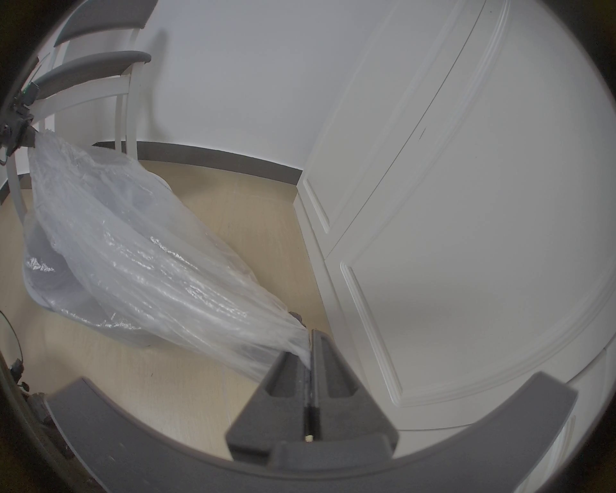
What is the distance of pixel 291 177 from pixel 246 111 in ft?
1.32

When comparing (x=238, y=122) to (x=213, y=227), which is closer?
(x=213, y=227)

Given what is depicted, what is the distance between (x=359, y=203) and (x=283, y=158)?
2.016ft

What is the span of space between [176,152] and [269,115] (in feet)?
1.56

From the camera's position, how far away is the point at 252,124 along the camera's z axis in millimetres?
617

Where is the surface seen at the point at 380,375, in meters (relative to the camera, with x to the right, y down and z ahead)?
(0.128, 0.223, 0.230)

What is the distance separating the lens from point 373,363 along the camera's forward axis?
0.820ft

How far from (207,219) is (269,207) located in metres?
0.26

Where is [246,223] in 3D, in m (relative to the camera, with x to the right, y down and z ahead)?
(-0.207, -0.079, 0.548)

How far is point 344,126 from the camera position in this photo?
40.5cm

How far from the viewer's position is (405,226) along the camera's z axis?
0.774 feet

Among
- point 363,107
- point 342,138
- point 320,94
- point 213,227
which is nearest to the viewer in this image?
point 363,107

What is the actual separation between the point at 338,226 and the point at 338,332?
0.839 ft

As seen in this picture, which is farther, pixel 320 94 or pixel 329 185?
pixel 320 94

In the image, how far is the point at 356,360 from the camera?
11.62 inches

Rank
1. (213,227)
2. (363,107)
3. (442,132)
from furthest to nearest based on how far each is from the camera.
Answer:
1. (213,227)
2. (363,107)
3. (442,132)

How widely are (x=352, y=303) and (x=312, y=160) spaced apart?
0.51 meters

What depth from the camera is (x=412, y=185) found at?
225mm

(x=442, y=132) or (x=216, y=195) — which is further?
(x=216, y=195)

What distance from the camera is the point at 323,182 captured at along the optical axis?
1.594ft

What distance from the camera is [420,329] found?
0.19m

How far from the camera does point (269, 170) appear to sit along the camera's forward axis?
31.89 inches

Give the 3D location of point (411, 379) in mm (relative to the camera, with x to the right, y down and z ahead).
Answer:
(157, 200, 182)
